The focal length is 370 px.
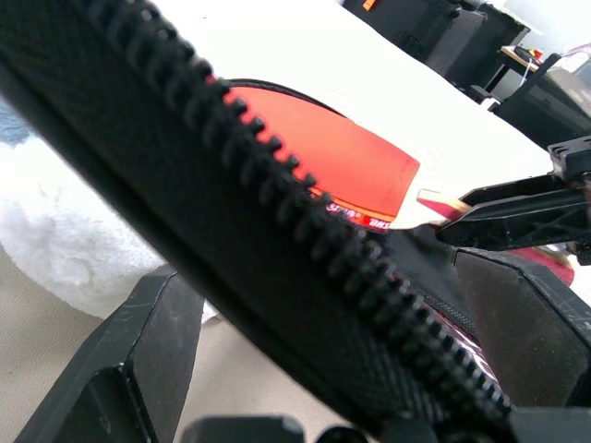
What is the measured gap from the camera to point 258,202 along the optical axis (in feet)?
0.19

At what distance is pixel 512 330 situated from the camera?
7.8 cm

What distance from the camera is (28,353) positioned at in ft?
0.38

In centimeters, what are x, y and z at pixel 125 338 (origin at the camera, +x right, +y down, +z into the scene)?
(-2.9, 2.0, 6.2)

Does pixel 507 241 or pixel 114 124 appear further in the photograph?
pixel 507 241

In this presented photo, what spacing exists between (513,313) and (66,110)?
9.2 centimetres

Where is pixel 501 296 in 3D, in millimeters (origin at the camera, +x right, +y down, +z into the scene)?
(48, 17, 82)

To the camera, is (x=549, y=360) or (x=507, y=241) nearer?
(x=549, y=360)

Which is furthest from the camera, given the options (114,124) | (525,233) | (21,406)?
(525,233)

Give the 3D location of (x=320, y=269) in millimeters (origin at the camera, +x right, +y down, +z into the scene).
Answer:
(4, 7, 57)

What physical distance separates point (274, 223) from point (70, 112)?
3.5 centimetres

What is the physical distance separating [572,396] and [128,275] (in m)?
0.10

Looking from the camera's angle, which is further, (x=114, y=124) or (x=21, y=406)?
(x=21, y=406)

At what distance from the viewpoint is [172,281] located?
7.5cm

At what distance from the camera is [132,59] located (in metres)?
0.05

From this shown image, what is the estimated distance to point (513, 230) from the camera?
17.6 cm

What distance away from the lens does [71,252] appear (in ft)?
0.29

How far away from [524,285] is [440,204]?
125 millimetres

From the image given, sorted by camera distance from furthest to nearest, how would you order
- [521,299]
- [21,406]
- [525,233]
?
[525,233] > [21,406] > [521,299]

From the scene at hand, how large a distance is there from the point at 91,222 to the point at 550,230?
19.2cm

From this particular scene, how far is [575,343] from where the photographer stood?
0.06 m

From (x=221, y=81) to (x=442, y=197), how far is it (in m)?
0.16

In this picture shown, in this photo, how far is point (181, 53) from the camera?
0.184 feet
